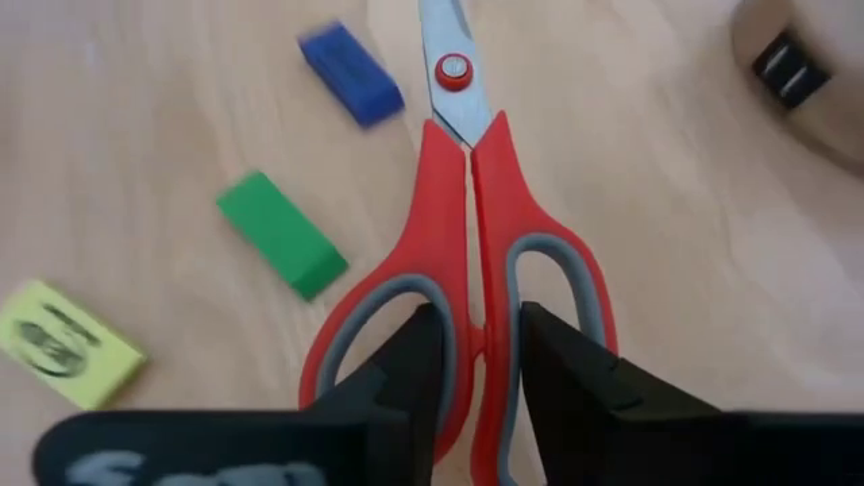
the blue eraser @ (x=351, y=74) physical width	2 centimetres
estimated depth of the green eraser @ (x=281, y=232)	15 centimetres
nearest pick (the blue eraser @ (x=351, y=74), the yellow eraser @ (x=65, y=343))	the yellow eraser
